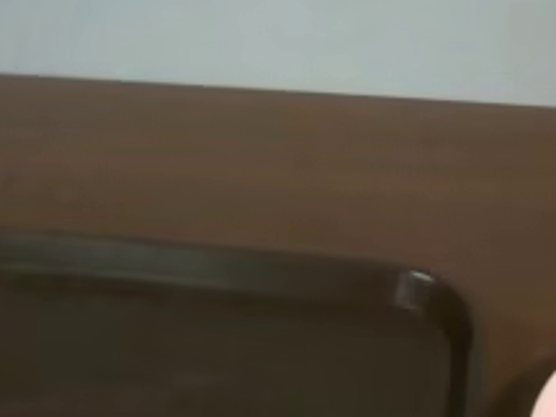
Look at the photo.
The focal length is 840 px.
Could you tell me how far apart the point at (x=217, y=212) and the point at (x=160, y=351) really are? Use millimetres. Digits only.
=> 124
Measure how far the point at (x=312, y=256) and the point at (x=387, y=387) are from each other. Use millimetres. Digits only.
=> 87
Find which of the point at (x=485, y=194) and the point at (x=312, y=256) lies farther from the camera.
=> point at (x=485, y=194)
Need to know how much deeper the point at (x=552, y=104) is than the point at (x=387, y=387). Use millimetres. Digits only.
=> 250
